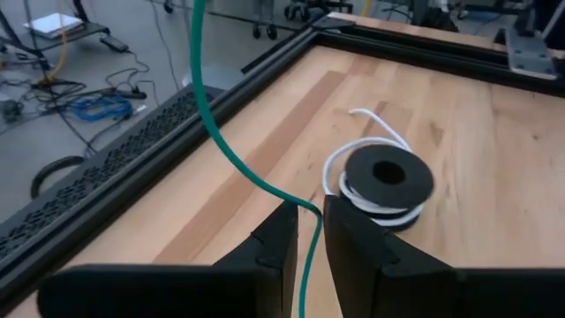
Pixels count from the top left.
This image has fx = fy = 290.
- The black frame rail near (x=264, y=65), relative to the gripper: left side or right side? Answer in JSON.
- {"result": "left"}
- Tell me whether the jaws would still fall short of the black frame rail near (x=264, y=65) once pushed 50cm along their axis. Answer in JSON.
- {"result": false}
